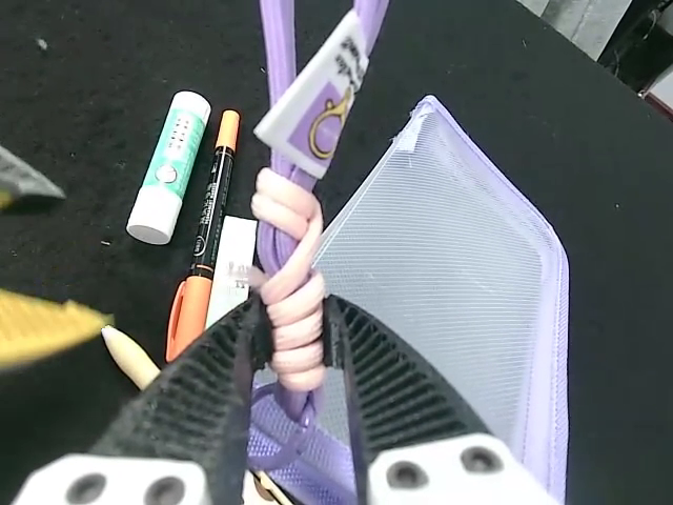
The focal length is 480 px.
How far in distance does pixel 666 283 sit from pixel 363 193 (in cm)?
20.1

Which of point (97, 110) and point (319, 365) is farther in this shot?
point (97, 110)

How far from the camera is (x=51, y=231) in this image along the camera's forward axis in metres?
0.23

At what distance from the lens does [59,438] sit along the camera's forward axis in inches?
7.50

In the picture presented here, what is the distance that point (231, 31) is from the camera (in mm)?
319

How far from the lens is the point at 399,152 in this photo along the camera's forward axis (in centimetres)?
30.1

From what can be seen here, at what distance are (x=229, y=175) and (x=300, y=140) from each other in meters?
0.15

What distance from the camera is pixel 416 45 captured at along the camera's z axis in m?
0.35

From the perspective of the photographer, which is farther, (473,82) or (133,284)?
(473,82)

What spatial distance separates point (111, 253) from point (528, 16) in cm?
37.6

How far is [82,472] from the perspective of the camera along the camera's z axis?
0.223ft

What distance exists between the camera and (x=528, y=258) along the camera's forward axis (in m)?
0.28

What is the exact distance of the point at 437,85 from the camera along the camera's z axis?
13.33 inches

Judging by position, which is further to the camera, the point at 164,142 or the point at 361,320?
the point at 164,142

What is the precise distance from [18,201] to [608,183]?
0.34 meters

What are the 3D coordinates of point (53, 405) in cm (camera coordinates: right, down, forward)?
(-11.3, 6.5, 19.5)

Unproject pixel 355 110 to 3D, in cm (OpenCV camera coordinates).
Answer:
(1.7, -8.8, 31.0)

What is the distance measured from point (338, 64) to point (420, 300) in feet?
0.56

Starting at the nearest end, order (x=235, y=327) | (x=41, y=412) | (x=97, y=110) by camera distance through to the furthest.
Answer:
1. (x=235, y=327)
2. (x=41, y=412)
3. (x=97, y=110)

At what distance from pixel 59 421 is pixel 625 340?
289 mm

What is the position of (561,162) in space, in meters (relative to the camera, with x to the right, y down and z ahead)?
(0.159, -0.058, 0.330)

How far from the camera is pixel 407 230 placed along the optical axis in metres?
0.27

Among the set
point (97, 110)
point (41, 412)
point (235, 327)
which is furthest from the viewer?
point (97, 110)
